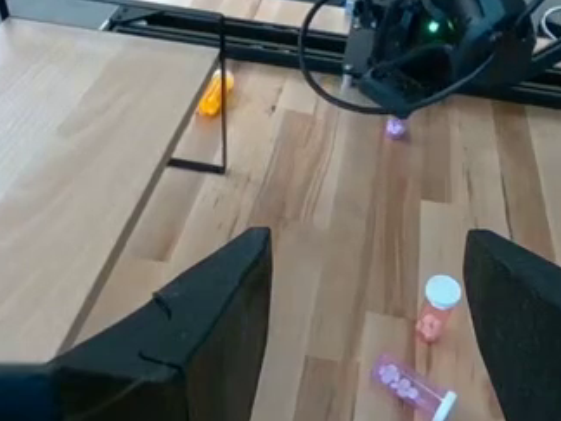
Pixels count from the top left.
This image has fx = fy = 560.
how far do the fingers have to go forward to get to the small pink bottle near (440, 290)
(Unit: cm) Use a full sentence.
For the fingertips to be even with the small pink bottle near (440, 290), the arm must advance 27.5cm.
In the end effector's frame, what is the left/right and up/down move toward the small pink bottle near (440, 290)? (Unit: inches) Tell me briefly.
You'd move 3.0in right and 7.4in down.
